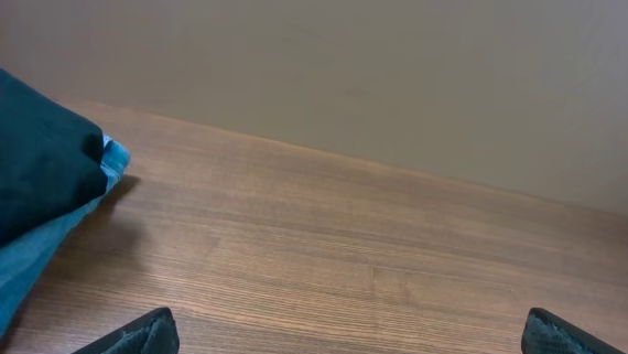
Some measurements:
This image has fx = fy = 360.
The black garment at (52, 177) is located 247 millimetres from the end effector's fingertips.
The distance from the fingertips to the cloth at (25, 254) is 290 millimetres.
